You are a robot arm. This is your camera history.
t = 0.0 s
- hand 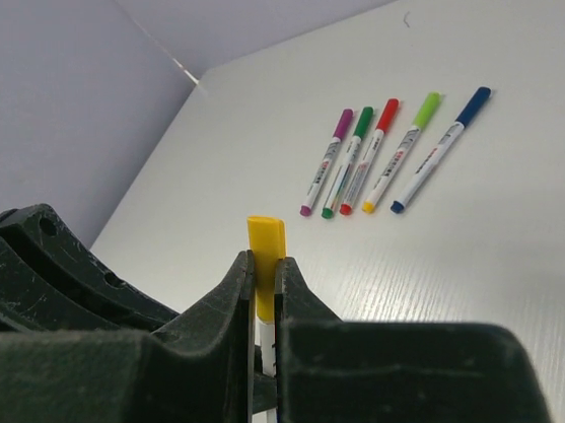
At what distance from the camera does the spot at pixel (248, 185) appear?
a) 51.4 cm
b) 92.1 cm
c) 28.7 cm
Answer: a)
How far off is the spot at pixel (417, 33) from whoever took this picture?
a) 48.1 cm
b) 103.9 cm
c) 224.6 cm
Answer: a)
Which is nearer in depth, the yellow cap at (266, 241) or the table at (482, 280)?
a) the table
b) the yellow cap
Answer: b)
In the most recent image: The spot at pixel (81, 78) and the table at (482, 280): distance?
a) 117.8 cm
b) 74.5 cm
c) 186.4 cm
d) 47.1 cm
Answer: b)
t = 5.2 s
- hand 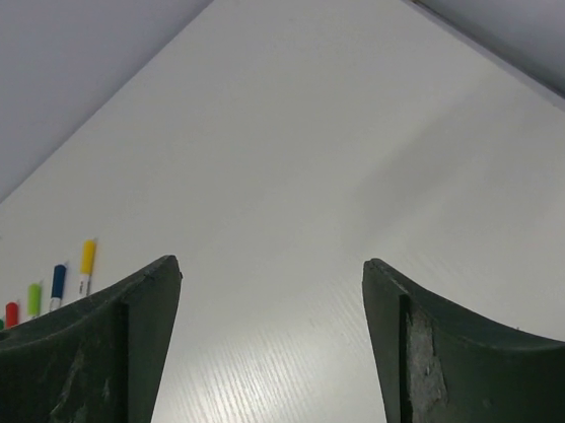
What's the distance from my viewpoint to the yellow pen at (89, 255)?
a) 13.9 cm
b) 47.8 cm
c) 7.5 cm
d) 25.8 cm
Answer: b)
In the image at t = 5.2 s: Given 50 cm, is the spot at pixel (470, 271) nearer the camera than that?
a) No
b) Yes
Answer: b)
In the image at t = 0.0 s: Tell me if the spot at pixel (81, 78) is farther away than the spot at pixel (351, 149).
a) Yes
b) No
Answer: a)
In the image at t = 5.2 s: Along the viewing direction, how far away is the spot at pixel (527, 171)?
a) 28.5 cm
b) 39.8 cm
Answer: a)
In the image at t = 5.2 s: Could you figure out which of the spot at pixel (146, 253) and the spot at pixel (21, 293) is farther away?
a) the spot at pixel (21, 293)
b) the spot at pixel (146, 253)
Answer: a)
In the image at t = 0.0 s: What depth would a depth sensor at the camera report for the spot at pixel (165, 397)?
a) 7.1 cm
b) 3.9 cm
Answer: b)
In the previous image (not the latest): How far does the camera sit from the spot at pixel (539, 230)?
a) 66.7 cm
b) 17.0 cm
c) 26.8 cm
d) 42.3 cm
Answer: c)
